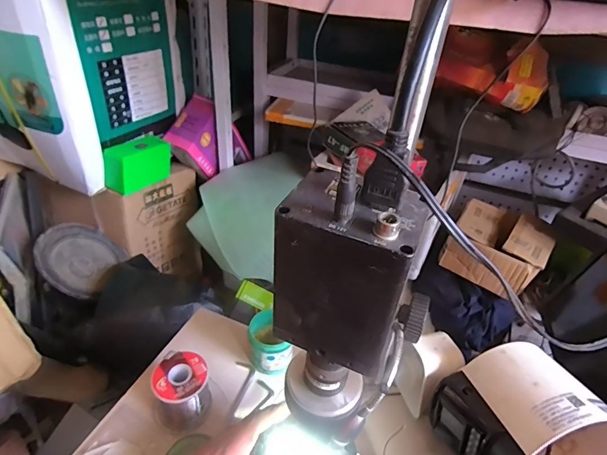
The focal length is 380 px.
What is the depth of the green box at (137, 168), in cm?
94.3
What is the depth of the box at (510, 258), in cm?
94.2
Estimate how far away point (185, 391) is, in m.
0.423
